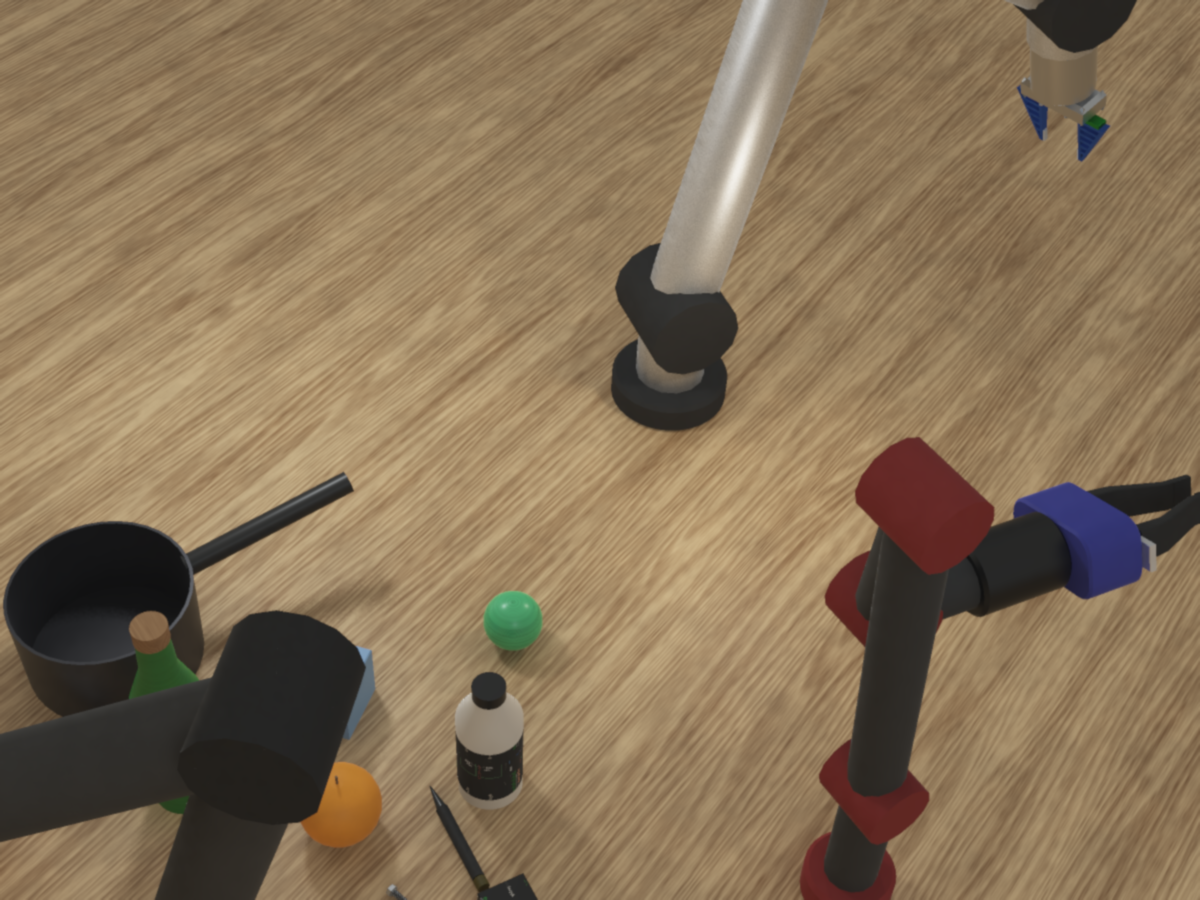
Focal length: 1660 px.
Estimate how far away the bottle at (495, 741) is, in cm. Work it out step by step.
Physical size ≈ 5.7 cm
Edges: (456, 741), (522, 741)
Size in the image = 522 − 456 = 66 px
Distance from the camera = focal length × physical size / size in the image = 1660 × 5.7 / 66 = 143.4 cm
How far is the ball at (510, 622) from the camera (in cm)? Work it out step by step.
Physical size ≈ 5.6 cm
Edges: (492, 641), (533, 599)
Size in the image = √((533 − 492)² + (641 − 599)²) = 59 px
Distance from the camera = focal length × physical size / size in the image = 1660 × 5.6 / 59 = 157.6 cm
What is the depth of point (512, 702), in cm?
142.6
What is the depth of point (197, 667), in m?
1.58
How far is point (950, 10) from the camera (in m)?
2.47
